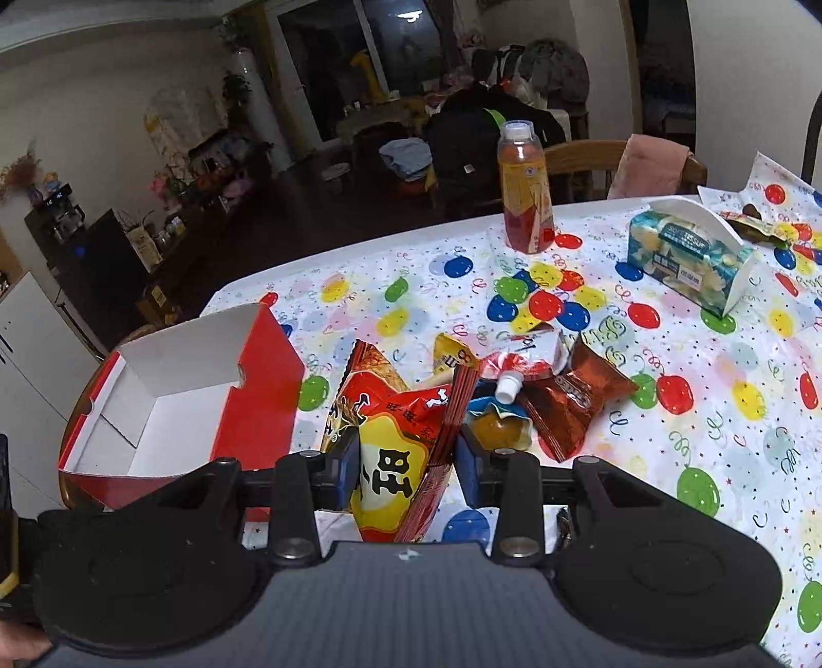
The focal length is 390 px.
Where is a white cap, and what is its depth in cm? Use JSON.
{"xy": [509, 386], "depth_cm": 29.3}
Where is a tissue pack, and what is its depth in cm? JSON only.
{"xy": [689, 257], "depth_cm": 34.4}
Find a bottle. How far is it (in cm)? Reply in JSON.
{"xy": [524, 196], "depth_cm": 45.7}
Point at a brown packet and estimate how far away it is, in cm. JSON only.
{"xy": [576, 396], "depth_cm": 29.7}
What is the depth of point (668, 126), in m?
2.251
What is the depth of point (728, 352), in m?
0.306
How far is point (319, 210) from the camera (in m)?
2.843
